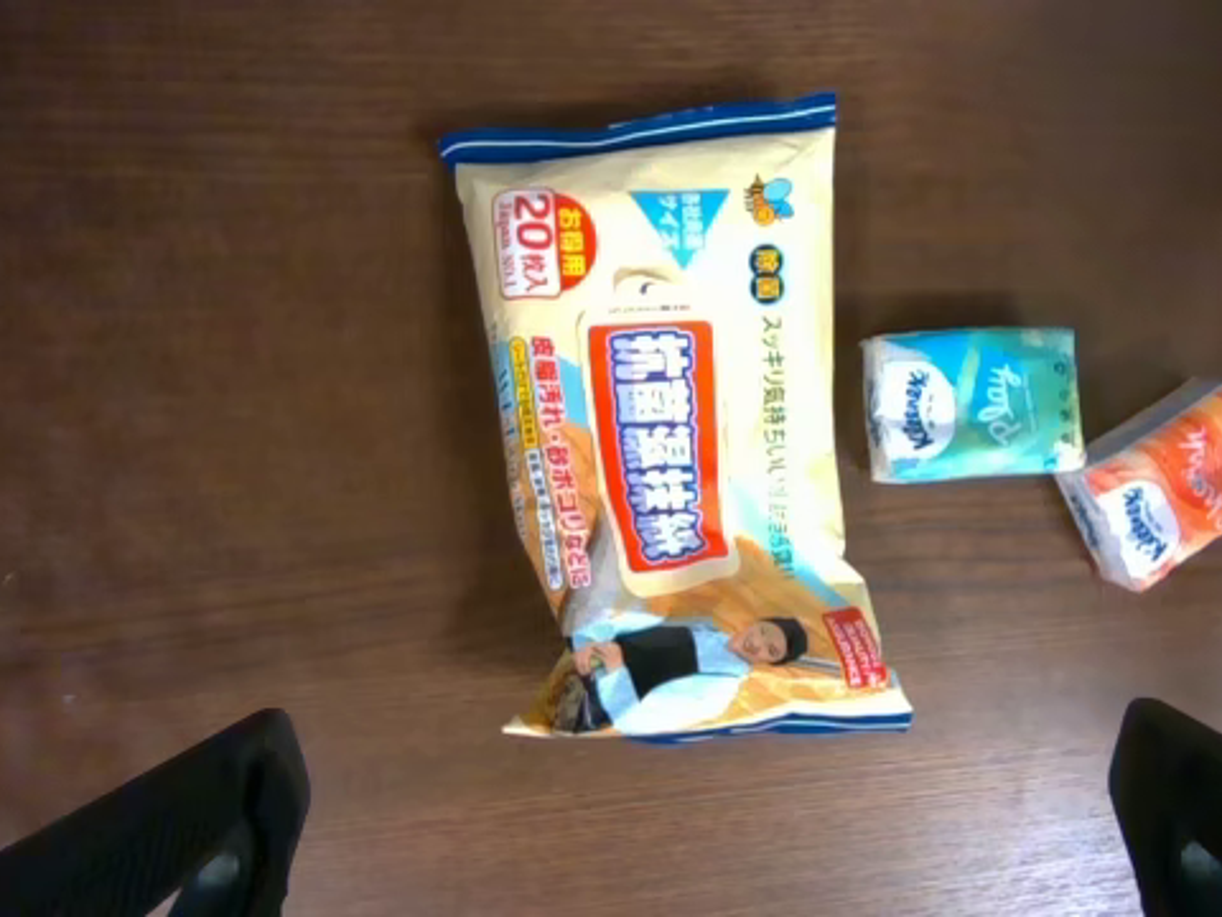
Q1. Is the green packet skinnier than 3 cm?
1. No
2. Yes
A1. 1.

Q2. which way does the green packet move in the image to get to the yellow wipes pack, up or down?
1. up
2. down
A2. 1.

Q3. For the green packet, the stationary target, which direction must the yellow wipes pack be moved horizontally in the image?
1. left
2. right
A3. 2.

